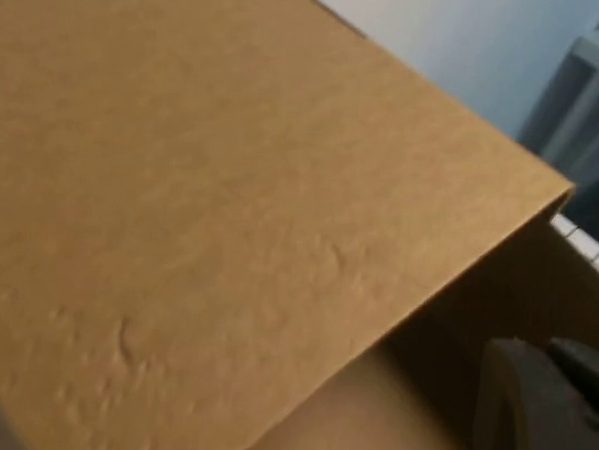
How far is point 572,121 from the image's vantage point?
124.9 centimetres

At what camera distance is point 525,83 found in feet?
3.701

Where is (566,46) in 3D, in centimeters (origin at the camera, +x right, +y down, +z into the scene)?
(44.0, -29.4, 113.4)

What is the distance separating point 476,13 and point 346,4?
0.844ft

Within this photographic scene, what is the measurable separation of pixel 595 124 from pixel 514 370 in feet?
4.110

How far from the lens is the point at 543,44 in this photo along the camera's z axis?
42.08 inches

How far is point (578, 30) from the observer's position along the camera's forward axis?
3.666ft

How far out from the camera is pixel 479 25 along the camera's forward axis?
893 mm

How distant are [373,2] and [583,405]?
26.47 inches

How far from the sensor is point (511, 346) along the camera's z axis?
111mm

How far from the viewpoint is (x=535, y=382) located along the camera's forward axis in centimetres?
9.6

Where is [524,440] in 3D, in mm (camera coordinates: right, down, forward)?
(28, 27, 82)

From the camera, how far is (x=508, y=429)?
0.100m

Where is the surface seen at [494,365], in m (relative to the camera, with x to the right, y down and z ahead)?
(0.032, 0.023, 0.110)

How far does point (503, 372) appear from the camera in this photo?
104mm
